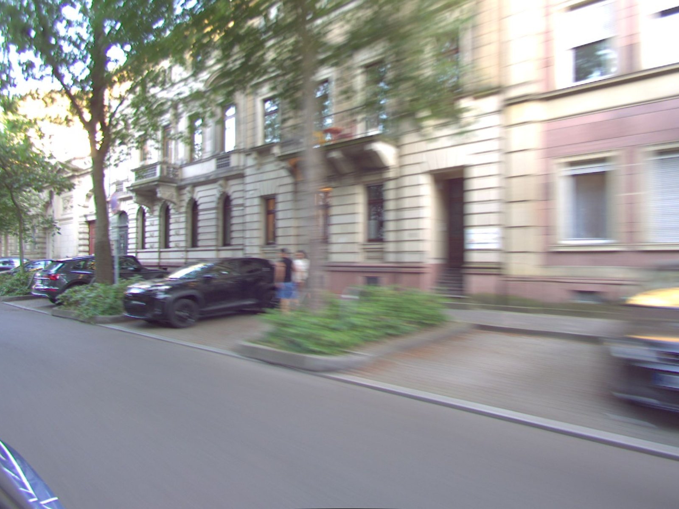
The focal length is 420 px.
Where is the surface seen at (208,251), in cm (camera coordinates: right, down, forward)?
(-582, -11, 1900)

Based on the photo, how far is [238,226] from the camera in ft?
57.6

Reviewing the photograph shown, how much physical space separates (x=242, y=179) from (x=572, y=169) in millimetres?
12221

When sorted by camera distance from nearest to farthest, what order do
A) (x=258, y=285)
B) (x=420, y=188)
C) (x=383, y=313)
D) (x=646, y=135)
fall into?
1. (x=383, y=313)
2. (x=646, y=135)
3. (x=258, y=285)
4. (x=420, y=188)

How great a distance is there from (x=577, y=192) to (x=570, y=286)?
2.22 m

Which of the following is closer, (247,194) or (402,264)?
(402,264)

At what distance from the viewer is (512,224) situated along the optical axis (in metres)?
10.2

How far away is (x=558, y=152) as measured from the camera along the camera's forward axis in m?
9.75

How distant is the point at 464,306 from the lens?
1065 cm

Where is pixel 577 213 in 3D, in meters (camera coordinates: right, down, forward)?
(5.68, -0.94, 9.94)

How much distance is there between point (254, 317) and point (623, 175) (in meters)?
9.23

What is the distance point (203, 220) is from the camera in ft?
63.1

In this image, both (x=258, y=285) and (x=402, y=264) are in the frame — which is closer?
(x=258, y=285)

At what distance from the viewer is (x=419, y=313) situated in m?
7.83

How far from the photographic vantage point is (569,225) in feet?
32.0

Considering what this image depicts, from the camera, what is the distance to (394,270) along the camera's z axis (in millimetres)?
12508

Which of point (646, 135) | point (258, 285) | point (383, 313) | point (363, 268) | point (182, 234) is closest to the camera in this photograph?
point (383, 313)

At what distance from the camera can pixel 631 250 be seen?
880 centimetres

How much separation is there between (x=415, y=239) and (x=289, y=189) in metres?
5.53

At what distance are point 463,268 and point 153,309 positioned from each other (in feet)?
27.0

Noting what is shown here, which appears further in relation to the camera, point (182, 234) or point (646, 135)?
point (182, 234)

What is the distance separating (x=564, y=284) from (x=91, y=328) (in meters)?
11.1

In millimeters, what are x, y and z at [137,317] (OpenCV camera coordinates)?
(-4450, 1348, 9479)
